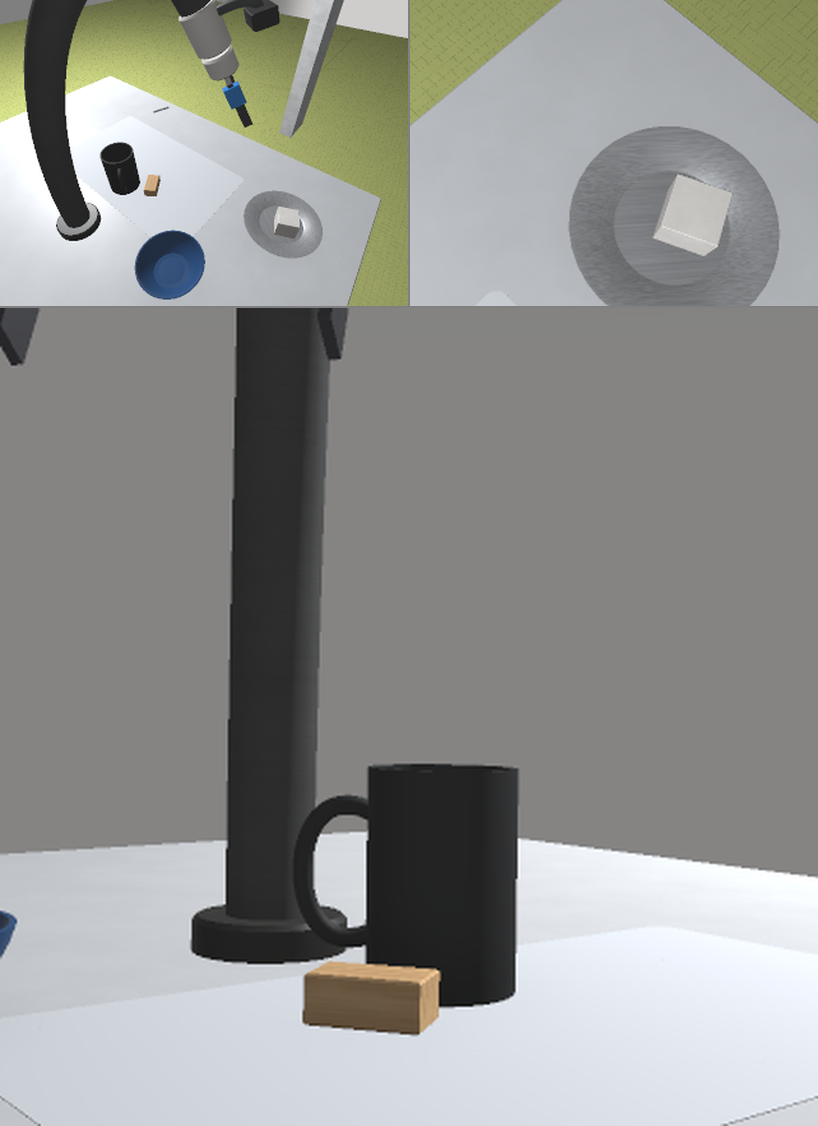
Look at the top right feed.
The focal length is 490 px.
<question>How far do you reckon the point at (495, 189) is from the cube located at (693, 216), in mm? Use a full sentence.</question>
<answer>In the real scene, the point at (495, 189) and the cube located at (693, 216) are separated by 171 millimeters, point to point.</answer>
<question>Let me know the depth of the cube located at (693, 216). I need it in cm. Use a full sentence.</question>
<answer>In this image, the depth of the cube located at (693, 216) is roughly 37 centimeters.</answer>
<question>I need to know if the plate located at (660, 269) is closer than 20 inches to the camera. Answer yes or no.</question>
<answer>yes</answer>
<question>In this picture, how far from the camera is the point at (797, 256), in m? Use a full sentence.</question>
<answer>Seen from the camera, the point at (797, 256) lies at a depth of 0.42 meters.</answer>
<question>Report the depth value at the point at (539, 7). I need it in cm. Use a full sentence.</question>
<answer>From the lens, the point at (539, 7) is about 131 centimeters away.</answer>
